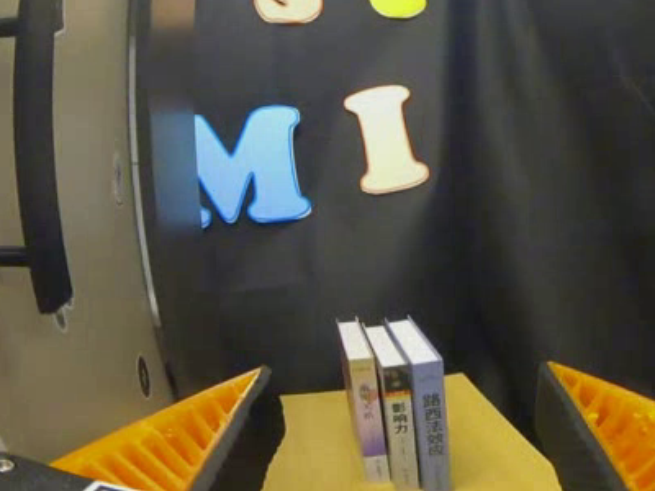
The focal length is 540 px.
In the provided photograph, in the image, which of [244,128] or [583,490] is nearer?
[583,490]

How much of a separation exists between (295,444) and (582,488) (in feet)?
0.688

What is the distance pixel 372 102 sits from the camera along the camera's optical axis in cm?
39.3

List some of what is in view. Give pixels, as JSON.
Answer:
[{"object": "door handle", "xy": [35, 136]}]

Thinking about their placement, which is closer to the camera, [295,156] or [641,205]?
[641,205]

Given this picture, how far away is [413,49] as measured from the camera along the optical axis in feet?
1.298

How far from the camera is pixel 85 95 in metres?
0.119

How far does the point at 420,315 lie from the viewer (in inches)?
16.00

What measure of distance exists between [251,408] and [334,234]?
0.277 metres

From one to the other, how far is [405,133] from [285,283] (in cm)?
16.1

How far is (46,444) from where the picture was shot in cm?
8.2

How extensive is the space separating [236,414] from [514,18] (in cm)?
38.1

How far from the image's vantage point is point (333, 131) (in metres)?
0.391

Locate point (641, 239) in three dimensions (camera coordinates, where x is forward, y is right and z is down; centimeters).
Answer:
(27.3, 18.5, 0.4)

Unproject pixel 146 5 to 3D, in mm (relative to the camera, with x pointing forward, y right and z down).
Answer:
(150, -64, -86)

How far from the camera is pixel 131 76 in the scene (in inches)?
6.13

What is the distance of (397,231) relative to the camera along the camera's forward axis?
400 millimetres

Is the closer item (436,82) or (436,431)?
(436,431)
